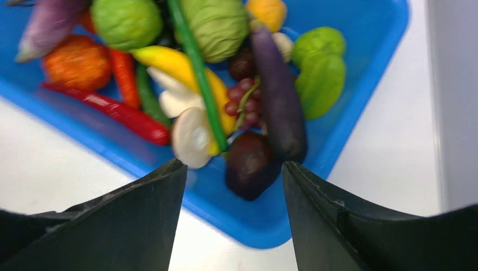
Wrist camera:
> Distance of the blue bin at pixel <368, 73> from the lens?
24.4 centimetres
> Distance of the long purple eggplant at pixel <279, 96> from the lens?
27.0 centimetres
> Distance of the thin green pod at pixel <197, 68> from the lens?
28.8 centimetres
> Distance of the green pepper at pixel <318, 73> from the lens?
26.9 centimetres
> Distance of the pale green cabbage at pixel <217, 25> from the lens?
27.9 centimetres
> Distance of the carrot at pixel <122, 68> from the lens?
32.5 centimetres
